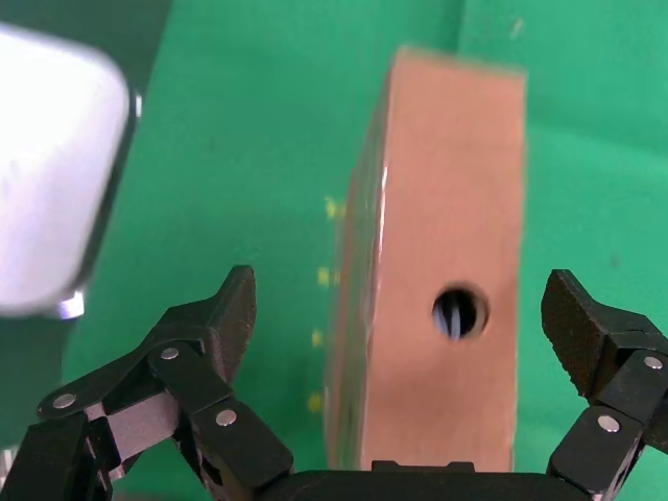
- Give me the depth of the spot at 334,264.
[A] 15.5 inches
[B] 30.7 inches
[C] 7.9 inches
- A
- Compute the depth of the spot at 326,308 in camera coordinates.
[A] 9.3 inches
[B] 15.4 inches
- B
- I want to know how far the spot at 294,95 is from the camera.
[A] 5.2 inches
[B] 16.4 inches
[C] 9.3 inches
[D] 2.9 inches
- B
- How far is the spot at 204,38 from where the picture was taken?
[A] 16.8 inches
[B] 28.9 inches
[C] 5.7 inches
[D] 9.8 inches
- A
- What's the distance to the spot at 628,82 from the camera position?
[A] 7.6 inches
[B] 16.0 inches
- B
